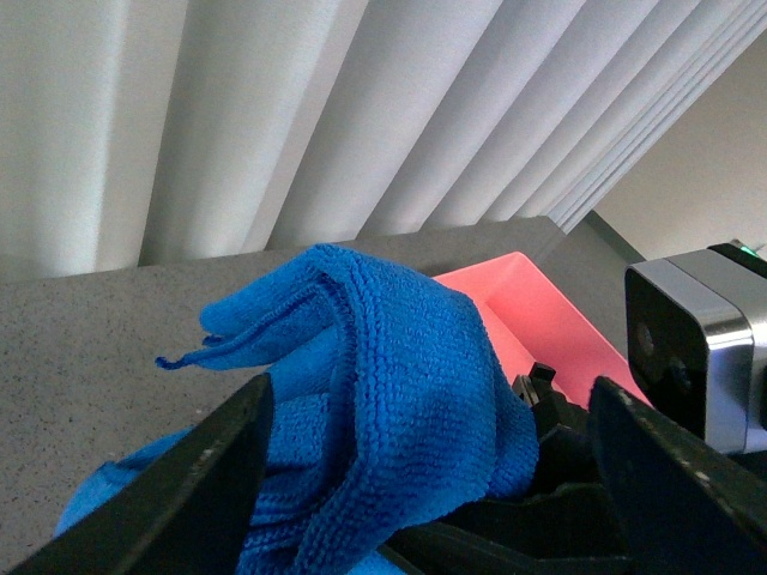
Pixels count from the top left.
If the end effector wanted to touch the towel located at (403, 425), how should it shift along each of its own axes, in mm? 5 mm left, then 2 mm down, then 7 mm back.
